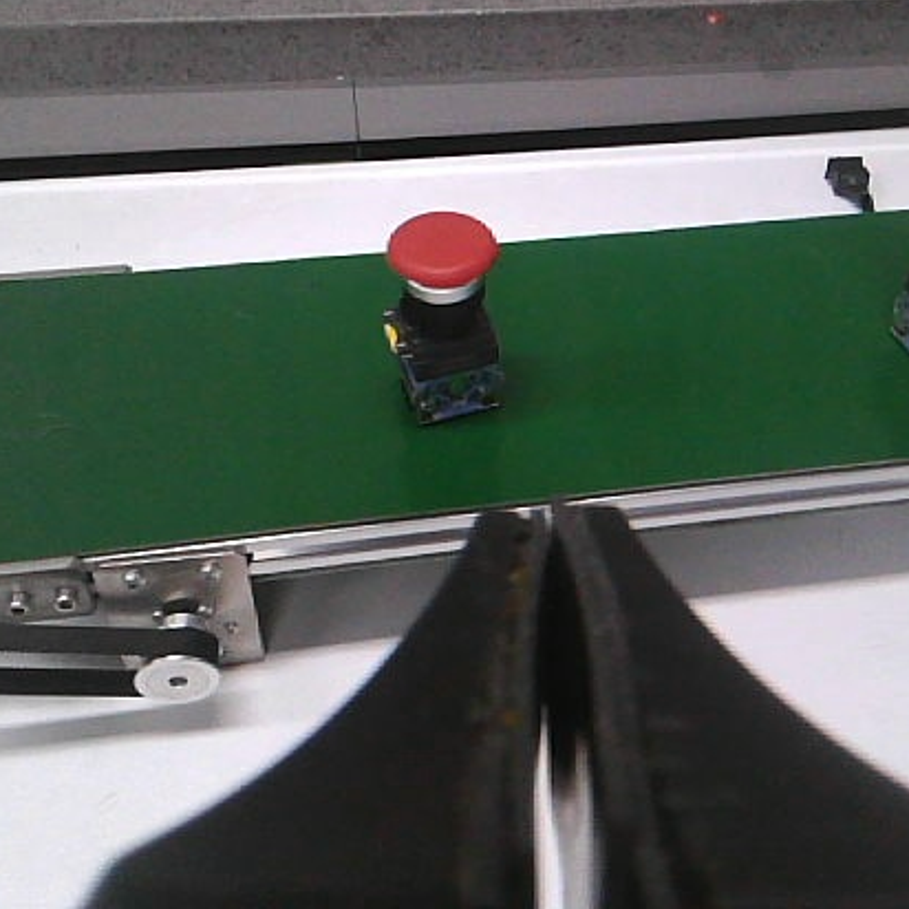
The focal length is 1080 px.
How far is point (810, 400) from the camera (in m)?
0.421
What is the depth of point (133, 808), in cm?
36.8
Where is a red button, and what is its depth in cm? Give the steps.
Pixel: (440, 248)
Endpoints: (389, 250), (499, 250)
Size in pixels = 499 − 389 = 110 px
True size ≈ 3.8 cm
Depth = focal length × true size / size in pixels = 1080 × 3.8 / 110 = 37.3 cm
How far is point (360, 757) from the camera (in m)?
0.070
